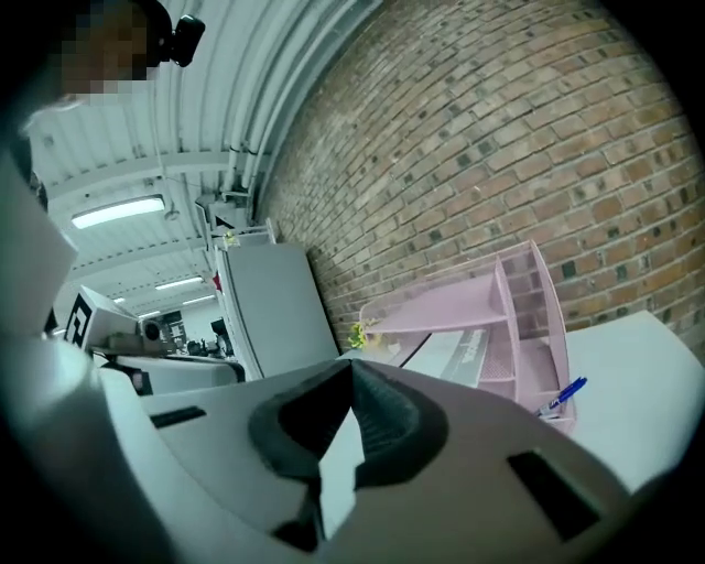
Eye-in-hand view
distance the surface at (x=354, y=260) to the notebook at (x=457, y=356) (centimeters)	67.9
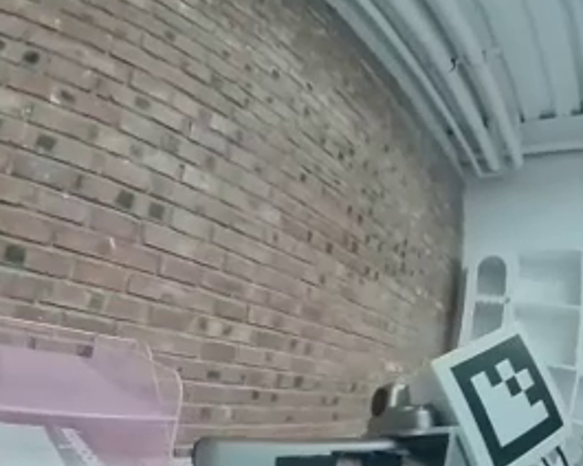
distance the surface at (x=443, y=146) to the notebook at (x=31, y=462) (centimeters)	263.7
